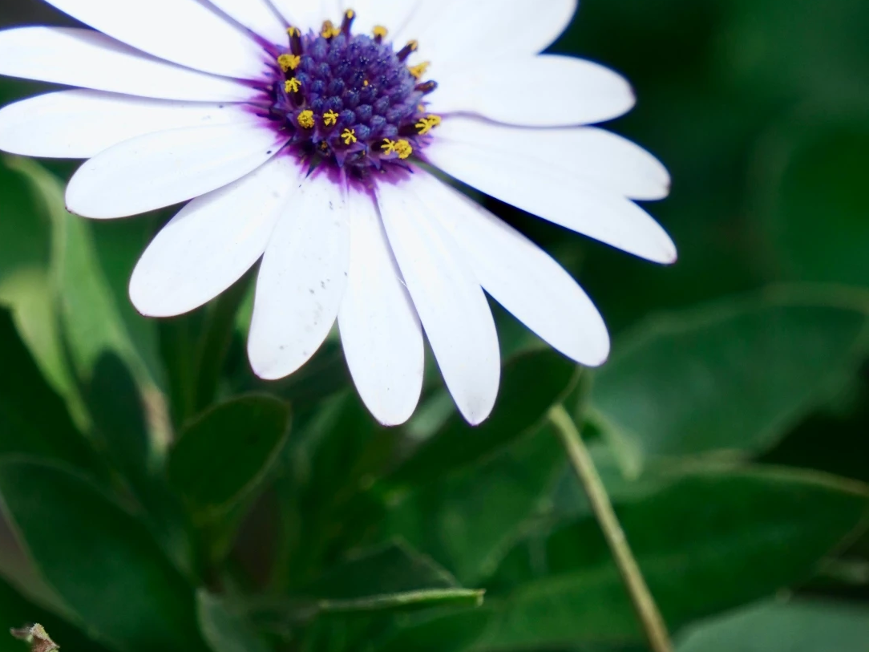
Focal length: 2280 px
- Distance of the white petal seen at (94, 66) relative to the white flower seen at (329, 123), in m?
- 0.020 metres
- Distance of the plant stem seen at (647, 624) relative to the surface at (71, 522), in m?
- 0.049 metres
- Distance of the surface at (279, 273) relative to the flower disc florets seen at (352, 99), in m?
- 0.019 metres
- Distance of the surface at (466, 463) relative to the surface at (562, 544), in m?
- 0.019 metres
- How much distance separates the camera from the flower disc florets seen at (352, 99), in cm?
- 18.4 centimetres
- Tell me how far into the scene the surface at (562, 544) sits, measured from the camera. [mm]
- 205 millimetres
